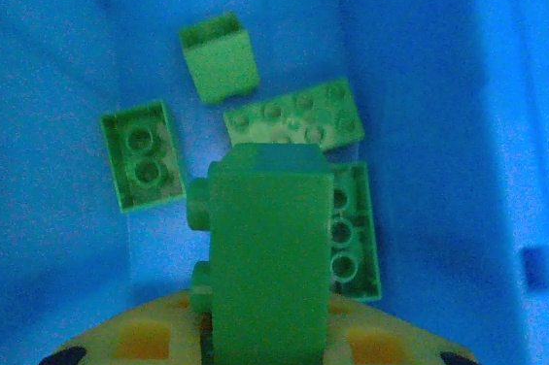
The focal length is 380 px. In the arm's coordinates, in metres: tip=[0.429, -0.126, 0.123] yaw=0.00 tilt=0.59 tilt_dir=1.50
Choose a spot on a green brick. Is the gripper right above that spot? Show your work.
Green brick: at (318, 114)
Spot straight below the gripper: (261, 310)
Offset right in the picture ~ 0.031 m
Offset up in the picture ~ 0.072 m
Picture right, in the arm's axes = (cos(yaw), sin(yaw)) = (cos(0.00), sin(0.00)) = (1.000, 0.000)
Picture up, in the arm's axes = (-sin(yaw), cos(yaw)) = (0.000, 1.000)
Move = offset right * picture right + offset up * picture up = 0.031 * (1.000, 0.000) + 0.072 * (0.000, 1.000) = (0.031, 0.072) m
Goal = tip + move = (0.429, -0.126) + (0.031, 0.072) = (0.460, -0.054) m
Distance to move = sqrt(0.031**2 + 0.072**2) = 0.078 m
Lined up (within 0.02 m)? 0.078 >= 0.02, so no
